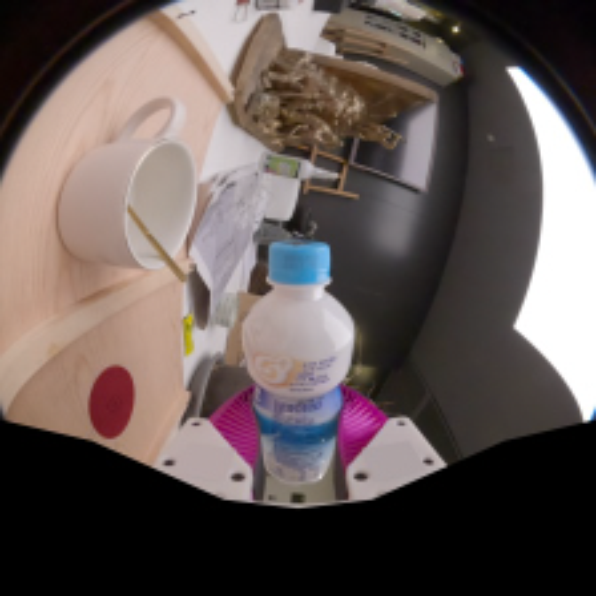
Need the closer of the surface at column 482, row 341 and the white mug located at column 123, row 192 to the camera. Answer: the white mug located at column 123, row 192
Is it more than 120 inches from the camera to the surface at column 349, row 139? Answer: no
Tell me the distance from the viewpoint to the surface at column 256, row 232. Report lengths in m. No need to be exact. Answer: approx. 0.81 meters
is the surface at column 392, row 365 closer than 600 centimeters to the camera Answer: yes
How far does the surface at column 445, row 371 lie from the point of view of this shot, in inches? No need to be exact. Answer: approx. 79 inches
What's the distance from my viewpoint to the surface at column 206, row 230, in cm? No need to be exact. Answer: approx. 36 centimeters
